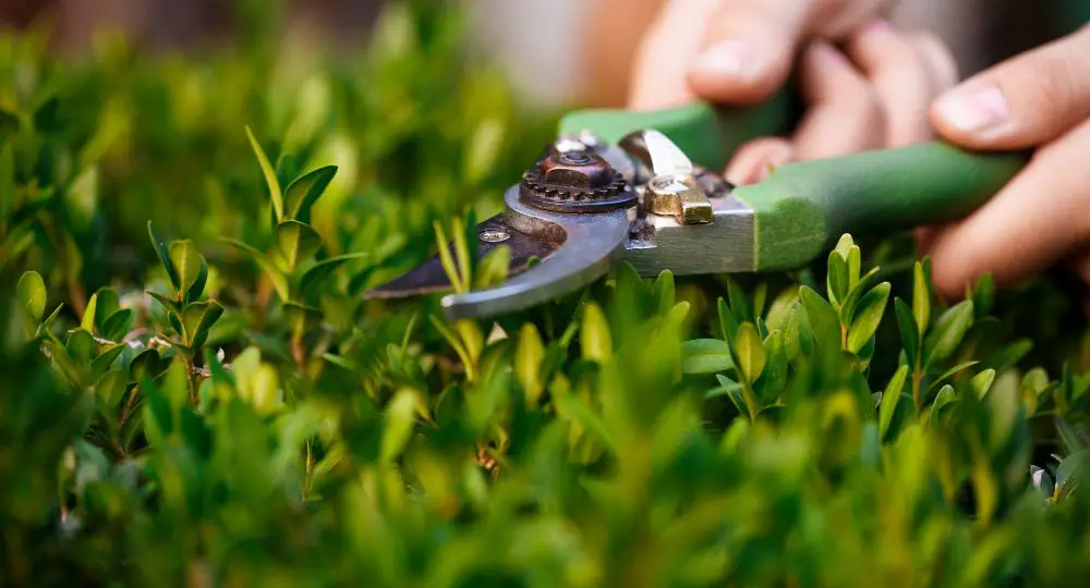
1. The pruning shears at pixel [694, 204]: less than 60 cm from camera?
yes
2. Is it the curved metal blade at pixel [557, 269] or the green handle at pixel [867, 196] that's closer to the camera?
curved metal blade
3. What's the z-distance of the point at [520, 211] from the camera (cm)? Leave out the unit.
39.0
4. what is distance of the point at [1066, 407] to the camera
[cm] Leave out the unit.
37.8
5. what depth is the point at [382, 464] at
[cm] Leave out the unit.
31.8
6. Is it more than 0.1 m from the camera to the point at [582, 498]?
yes
